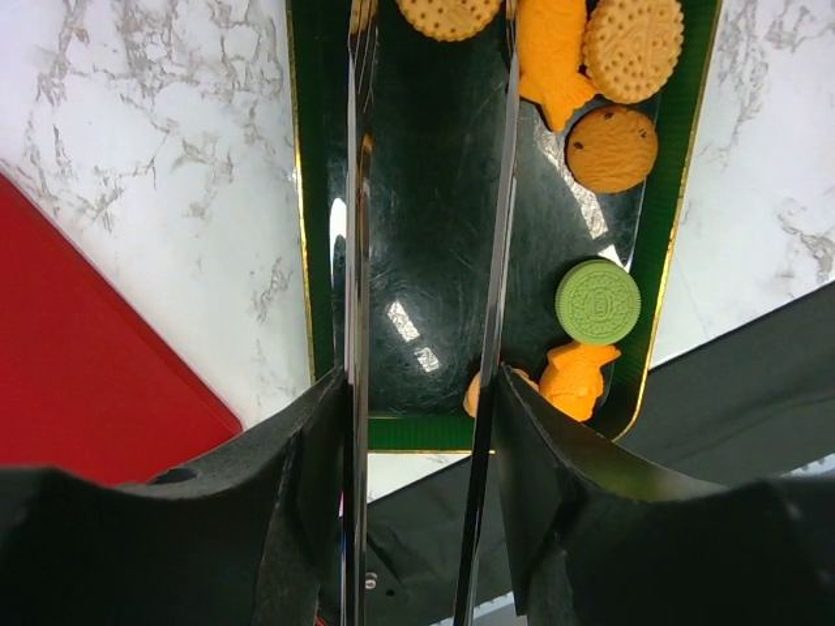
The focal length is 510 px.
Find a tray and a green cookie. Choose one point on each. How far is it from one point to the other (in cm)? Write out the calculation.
Tray: at (439, 116), depth ~ 24.4 cm
Green cookie: at (598, 296), depth ~ 26.6 cm
Gap in the image plane ~ 11.9 cm
Depth gap = 26.6 - 24.4 = 2.2 cm
Distance = sqrt(gap in the image plane**2 + depth gap**2) = sqrt(11.9**2 + 2.2**2) = 12.1 cm
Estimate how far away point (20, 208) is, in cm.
25.2
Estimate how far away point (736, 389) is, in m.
0.306
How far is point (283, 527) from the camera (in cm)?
7.9
